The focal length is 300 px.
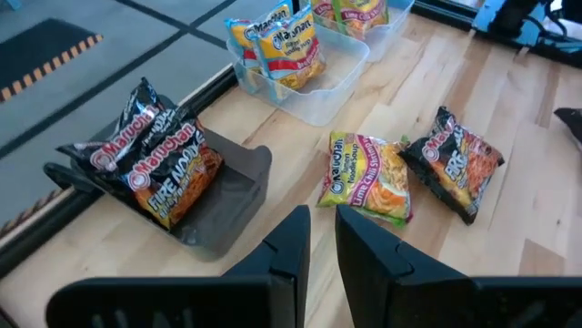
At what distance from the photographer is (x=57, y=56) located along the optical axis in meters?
1.731

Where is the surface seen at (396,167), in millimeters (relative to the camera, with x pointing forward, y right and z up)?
(377, 131, -1)

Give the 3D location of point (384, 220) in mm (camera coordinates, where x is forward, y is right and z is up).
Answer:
(375, 116, -69)

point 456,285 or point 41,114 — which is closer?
point 456,285

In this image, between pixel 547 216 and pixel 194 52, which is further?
pixel 194 52

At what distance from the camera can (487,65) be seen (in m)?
0.572

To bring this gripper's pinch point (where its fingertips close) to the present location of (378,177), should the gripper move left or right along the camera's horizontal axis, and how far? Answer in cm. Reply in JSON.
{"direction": "right", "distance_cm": 9.6}

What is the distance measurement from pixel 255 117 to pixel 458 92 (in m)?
0.365

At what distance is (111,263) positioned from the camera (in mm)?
338

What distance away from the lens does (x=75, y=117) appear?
59.13 inches

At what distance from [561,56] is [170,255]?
77.6 centimetres

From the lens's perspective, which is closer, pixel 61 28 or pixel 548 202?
pixel 548 202

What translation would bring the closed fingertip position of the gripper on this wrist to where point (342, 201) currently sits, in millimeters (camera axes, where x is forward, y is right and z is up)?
(244, 48, -23)

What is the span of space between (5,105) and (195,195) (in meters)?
1.860

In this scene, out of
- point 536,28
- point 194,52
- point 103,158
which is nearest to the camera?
point 103,158

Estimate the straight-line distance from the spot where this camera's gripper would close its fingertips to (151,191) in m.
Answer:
0.248

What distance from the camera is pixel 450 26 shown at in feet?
2.127

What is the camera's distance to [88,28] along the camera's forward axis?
193.8cm

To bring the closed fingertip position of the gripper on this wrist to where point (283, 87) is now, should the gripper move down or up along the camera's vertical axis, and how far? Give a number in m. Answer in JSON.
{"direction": "up", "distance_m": 0.138}

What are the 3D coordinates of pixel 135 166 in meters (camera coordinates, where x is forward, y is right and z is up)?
(0.296, -0.159, 0.000)

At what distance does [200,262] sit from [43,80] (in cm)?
194.5

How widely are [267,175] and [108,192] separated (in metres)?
0.162

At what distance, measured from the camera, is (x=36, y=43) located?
1.801 m

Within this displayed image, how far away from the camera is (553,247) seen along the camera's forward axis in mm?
363

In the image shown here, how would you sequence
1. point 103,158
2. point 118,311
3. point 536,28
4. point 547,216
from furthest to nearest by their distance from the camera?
point 536,28 > point 547,216 > point 103,158 > point 118,311

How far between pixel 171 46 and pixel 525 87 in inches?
74.16

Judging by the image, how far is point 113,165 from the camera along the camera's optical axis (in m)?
0.283
